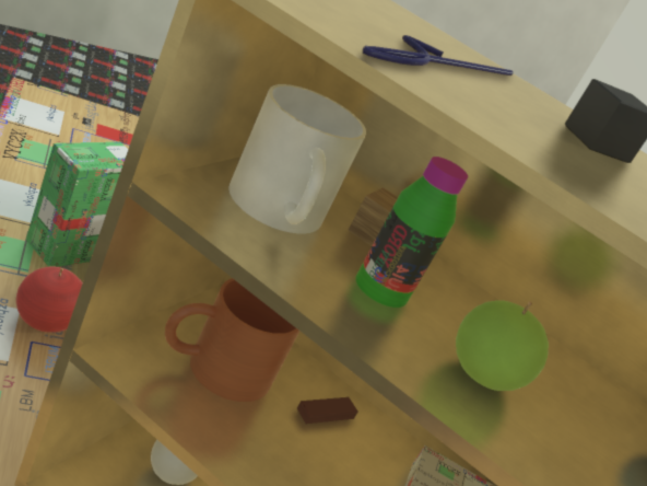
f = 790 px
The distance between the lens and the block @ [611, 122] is 52.7 cm.
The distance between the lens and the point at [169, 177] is 62.7 cm.
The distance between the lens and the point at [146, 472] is 82.3 cm.
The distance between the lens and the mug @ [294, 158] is 60.0 cm.
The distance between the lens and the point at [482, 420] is 52.9 cm.
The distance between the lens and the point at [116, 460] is 82.0 cm.
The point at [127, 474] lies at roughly 81.1 cm from the camera.
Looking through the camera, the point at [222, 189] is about 64.6 cm away.
